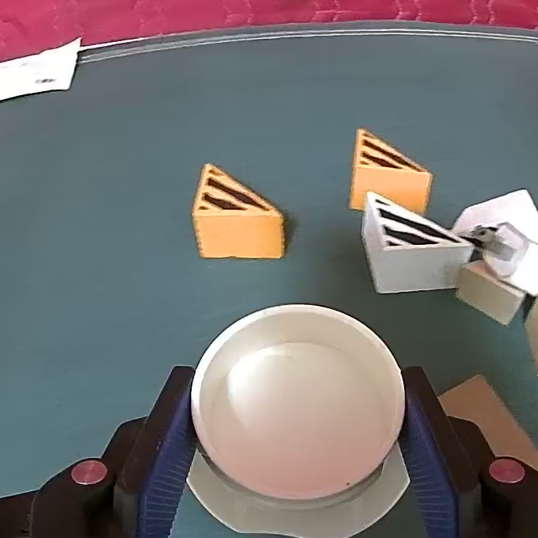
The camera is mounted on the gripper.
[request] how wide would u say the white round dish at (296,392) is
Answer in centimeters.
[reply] 4.6 centimeters
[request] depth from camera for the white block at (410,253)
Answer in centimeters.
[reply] 21.2 centimeters
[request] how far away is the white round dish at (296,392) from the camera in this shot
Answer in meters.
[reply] 0.107 meters
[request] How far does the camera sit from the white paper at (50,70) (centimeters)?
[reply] 42.0 centimeters
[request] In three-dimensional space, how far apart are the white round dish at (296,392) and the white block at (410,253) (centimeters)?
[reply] 12.0 centimeters
